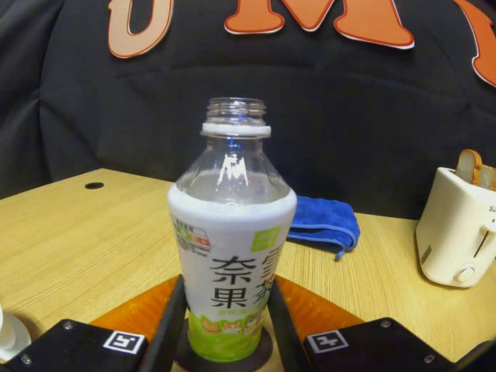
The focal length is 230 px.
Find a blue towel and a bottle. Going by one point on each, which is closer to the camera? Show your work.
Blue towel: pixel (325, 224), depth ≈ 31.6 cm
Bottle: pixel (230, 194), depth ≈ 8.5 cm
Compare the depths: 8.5 < 31.6
Closer: bottle
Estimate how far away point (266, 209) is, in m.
0.08
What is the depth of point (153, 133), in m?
0.52
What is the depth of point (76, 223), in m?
0.35
